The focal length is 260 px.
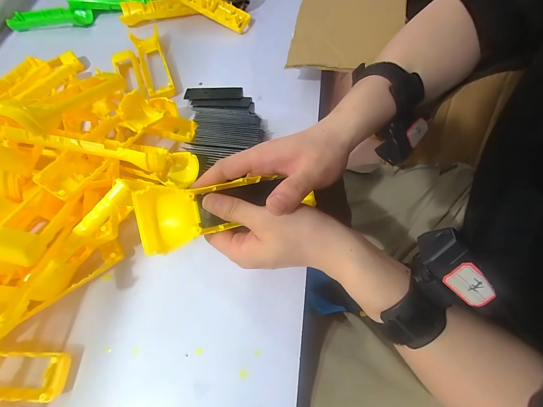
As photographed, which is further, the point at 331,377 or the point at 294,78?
the point at 294,78

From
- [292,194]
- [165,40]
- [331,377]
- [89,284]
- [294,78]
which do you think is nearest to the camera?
[292,194]

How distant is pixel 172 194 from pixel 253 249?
0.078 metres

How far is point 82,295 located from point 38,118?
204 mm

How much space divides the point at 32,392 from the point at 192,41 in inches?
21.58

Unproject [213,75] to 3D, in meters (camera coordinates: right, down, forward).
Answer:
(-0.100, -0.221, 0.443)

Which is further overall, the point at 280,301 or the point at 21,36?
the point at 21,36

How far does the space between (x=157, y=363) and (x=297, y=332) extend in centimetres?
15.1

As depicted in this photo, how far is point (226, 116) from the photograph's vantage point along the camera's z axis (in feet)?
1.253

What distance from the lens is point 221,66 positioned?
45.6 cm

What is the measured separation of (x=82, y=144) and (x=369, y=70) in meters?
0.326

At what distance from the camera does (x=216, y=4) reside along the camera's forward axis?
480 millimetres

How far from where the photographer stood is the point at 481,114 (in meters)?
0.336

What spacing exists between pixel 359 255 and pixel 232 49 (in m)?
0.450

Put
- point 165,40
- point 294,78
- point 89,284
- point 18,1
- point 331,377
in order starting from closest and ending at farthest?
point 331,377 < point 89,284 < point 294,78 < point 165,40 < point 18,1

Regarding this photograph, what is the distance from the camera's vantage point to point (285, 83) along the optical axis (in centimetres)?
42.5

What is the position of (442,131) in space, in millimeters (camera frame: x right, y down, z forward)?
(234, -99, 352)

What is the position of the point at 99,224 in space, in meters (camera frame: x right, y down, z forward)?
(-0.181, 0.022, 0.271)

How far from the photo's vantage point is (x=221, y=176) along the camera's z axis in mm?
222

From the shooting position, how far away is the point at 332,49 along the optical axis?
0.357 m

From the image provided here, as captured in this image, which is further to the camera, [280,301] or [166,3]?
[166,3]

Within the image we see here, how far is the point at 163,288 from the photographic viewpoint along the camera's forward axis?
29.6 centimetres

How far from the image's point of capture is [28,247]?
0.234 metres
